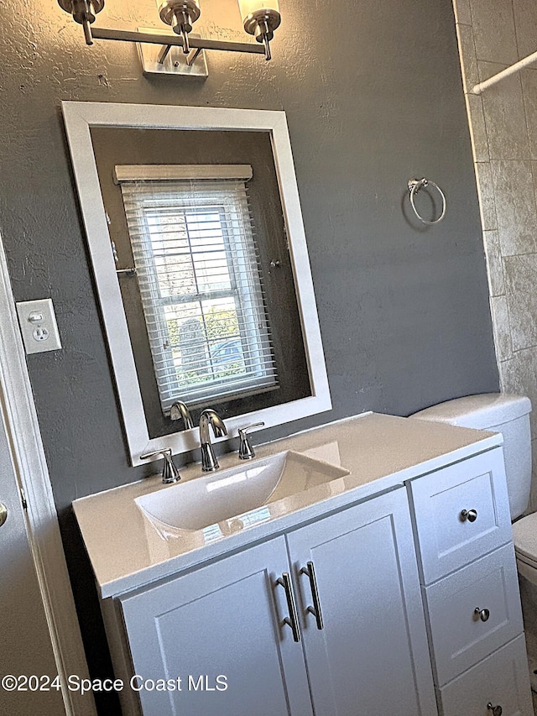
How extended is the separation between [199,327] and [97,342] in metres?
0.28

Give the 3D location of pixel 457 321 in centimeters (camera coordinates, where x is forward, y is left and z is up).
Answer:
(187, -68, 13)

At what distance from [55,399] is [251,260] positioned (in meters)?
0.66

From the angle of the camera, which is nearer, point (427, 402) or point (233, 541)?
point (233, 541)

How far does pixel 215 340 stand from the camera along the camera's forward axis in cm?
148

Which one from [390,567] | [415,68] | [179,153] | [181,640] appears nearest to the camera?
[181,640]

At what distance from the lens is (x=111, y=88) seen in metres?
1.34

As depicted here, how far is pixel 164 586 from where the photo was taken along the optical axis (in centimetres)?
93

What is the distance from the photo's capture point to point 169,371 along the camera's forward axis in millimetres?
1410

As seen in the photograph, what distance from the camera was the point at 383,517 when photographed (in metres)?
1.16

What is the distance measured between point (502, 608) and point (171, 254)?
4.13 feet

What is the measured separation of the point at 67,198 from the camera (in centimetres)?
129

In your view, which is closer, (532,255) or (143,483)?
(143,483)

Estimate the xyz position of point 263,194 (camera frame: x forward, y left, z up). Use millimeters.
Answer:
(1533, 16, 479)

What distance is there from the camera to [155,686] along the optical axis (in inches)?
36.2

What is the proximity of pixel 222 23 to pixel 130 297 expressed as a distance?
2.70 feet

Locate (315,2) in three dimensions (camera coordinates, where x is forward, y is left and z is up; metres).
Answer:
(1.60, -0.14, 1.08)

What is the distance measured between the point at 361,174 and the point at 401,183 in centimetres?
16

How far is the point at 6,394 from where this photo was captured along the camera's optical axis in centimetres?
119

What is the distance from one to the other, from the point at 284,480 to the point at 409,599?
0.41 m

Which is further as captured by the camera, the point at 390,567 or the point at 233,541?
the point at 390,567

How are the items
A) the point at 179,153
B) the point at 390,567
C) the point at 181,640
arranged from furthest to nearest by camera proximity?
1. the point at 179,153
2. the point at 390,567
3. the point at 181,640

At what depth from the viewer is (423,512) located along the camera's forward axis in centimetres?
121
